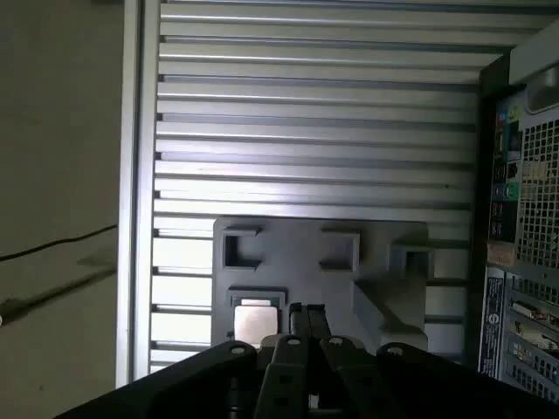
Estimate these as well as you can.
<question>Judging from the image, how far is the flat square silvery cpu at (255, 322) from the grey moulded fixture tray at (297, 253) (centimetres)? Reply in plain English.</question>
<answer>Approximately 7.9 cm.</answer>
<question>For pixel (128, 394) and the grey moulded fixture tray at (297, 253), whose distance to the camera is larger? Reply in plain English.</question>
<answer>Farther: the grey moulded fixture tray at (297, 253)</answer>
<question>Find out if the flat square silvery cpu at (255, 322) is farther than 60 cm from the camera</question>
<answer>no</answer>
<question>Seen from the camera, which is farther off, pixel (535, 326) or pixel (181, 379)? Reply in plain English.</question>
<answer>Looks like pixel (535, 326).</answer>
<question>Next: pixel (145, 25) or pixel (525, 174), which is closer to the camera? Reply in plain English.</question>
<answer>Pixel (525, 174) sits closer.</answer>
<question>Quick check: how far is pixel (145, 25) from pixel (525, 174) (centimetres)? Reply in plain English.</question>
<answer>~38.6 cm</answer>
